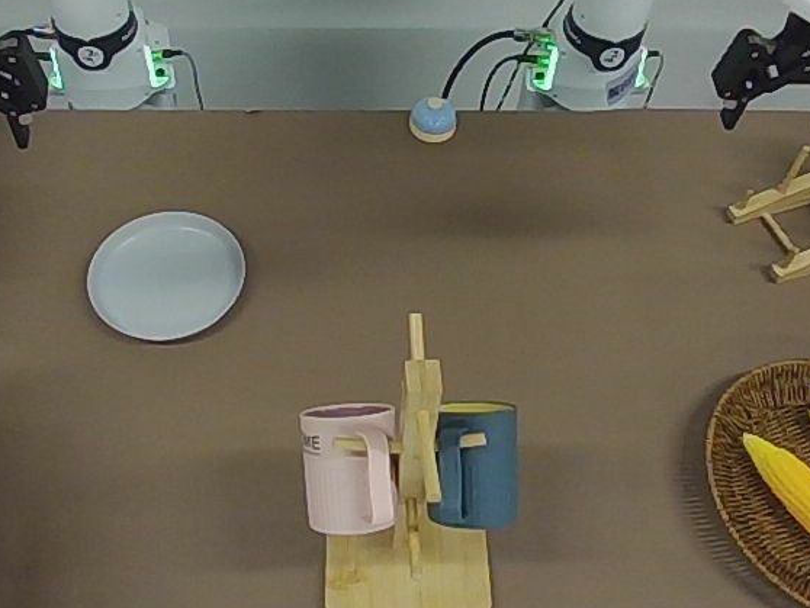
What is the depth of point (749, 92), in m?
0.79
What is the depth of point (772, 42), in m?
0.76
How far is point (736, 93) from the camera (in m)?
0.80
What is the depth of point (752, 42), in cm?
75.5
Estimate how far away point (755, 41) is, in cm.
75.7
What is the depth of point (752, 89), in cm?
78.8
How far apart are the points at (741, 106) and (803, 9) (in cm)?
15.4
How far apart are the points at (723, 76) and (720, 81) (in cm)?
0.7
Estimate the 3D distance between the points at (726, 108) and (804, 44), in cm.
9.7
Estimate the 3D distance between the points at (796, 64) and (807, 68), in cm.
1.0
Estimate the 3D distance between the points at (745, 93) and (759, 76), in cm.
1.9
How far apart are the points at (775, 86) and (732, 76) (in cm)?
4.1
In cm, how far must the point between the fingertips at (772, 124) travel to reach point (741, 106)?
6.0
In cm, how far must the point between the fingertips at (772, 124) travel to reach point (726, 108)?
6.3
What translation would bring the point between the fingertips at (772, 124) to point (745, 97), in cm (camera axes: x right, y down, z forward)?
-4.7, -1.5, -4.9
